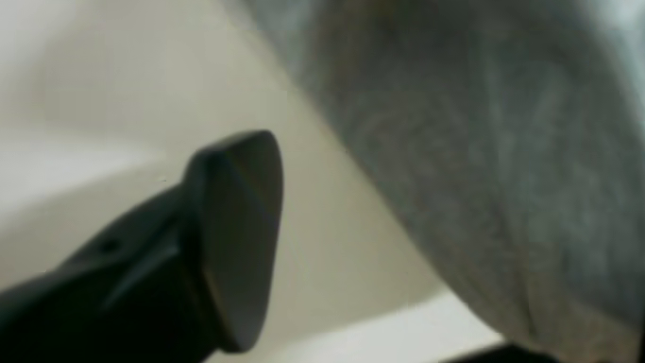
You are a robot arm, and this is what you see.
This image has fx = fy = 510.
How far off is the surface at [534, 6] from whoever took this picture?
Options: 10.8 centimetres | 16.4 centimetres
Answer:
10.8 centimetres
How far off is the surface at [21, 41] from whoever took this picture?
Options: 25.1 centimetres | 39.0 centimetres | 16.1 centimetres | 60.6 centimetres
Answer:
16.1 centimetres
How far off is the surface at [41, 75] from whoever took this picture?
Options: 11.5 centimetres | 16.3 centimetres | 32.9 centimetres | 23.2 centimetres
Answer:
16.3 centimetres
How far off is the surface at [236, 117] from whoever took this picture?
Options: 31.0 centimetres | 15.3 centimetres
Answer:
15.3 centimetres
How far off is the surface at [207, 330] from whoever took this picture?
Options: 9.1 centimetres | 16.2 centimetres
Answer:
9.1 centimetres
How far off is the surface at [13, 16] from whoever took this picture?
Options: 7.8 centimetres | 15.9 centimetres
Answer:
15.9 centimetres
